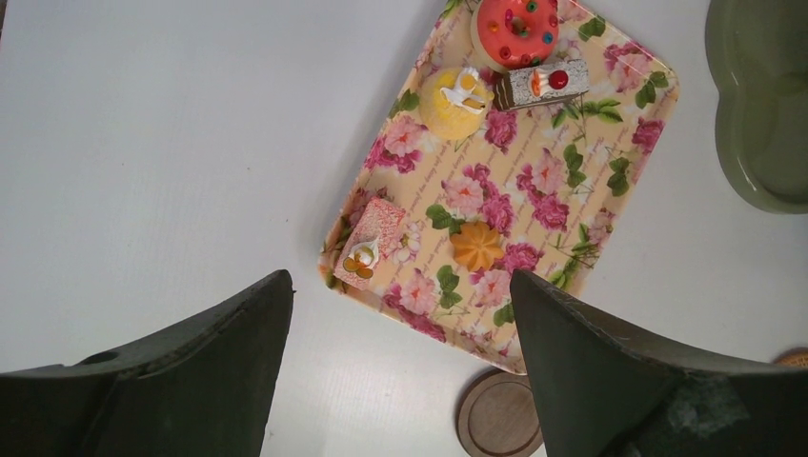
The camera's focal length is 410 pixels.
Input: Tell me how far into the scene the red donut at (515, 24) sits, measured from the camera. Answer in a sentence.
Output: The red donut at (515, 24) appears at a camera distance of 0.305 metres.
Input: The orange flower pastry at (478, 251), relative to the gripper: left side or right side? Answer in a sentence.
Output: To center on the orange flower pastry at (478, 251), the arm must translate right.
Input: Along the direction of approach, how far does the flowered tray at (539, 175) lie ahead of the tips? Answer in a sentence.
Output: The flowered tray at (539, 175) lies ahead of the gripper tips, along the gripper axis, by 0.174 metres.
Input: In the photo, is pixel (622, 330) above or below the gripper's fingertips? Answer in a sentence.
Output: Pixel (622, 330) appears below the gripper's fingertips in the photo.
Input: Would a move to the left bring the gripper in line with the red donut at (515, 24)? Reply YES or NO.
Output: NO
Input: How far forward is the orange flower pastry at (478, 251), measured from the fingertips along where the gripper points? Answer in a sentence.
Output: The axial distance from the jaws to the orange flower pastry at (478, 251) is 0.119 metres.
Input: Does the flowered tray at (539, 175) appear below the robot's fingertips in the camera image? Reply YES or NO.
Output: NO.
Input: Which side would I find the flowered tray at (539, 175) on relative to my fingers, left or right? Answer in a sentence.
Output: Measured against the claw, the flowered tray at (539, 175) lies right.
